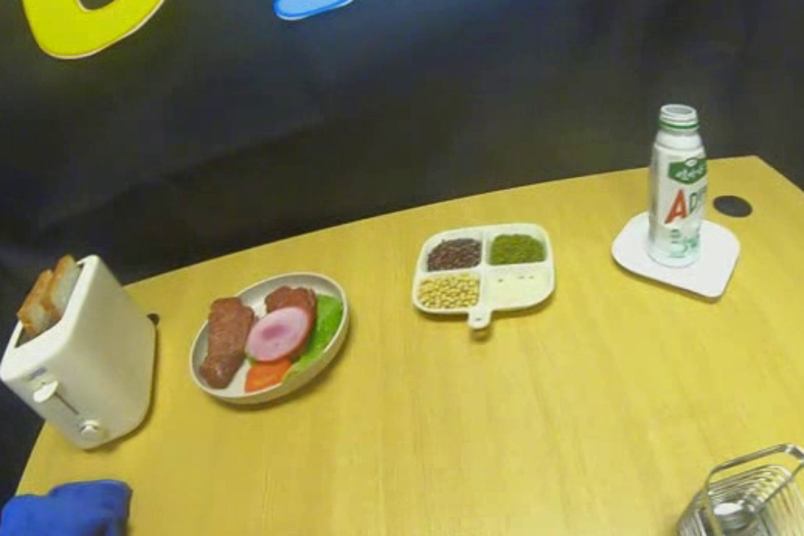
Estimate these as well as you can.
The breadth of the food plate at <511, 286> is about 16.2 cm.
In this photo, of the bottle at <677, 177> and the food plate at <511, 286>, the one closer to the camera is the bottle.
